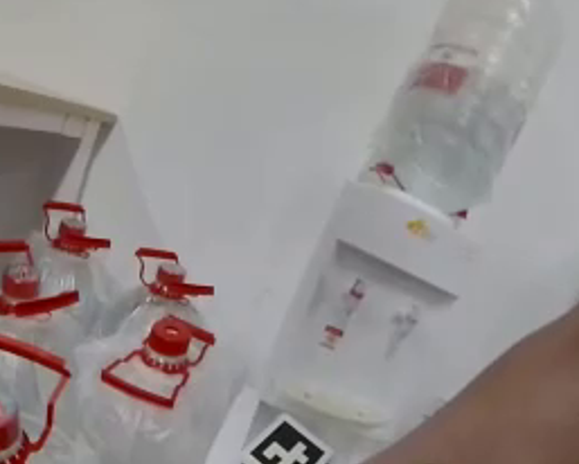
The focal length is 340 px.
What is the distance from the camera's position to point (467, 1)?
2.339ft

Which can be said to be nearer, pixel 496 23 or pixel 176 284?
pixel 496 23

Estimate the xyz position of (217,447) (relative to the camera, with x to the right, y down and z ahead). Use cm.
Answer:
(-14.6, 36.0, 53.2)

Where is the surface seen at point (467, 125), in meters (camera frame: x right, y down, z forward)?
(0.301, -0.205, 0.551)

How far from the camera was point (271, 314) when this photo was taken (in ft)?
2.739

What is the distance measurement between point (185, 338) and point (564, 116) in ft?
3.347

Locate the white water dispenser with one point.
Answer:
(390, 275)

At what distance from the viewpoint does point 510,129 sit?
1.821 feet

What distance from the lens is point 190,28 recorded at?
0.833m

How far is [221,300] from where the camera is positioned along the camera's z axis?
847 millimetres

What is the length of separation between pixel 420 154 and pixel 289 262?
395 mm

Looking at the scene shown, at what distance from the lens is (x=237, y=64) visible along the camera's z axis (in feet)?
2.693

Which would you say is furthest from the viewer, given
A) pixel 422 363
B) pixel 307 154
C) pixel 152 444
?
pixel 307 154

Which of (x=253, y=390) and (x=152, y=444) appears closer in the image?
(x=152, y=444)

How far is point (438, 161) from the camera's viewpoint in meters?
0.575

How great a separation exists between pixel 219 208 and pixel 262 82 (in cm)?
30.6

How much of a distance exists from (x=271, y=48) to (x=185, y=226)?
45.7 centimetres

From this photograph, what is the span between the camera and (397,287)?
0.550 m
